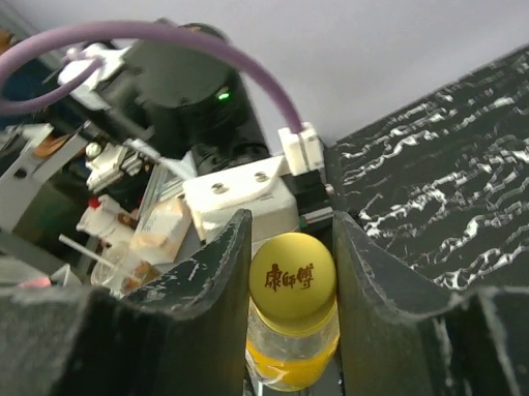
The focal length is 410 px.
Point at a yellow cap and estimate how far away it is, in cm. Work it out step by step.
Position in the image: (293, 271)
Opposite edges: (292, 233), (292, 334)
Span in pixels = 334 - 233 = 101 px
Physical span ≈ 2.8 cm
Depth = focal length × physical span / span in pixels = 410 × 2.8 / 101 = 11.4 cm
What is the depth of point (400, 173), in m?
0.681
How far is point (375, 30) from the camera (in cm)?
73.5
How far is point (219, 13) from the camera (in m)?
0.714
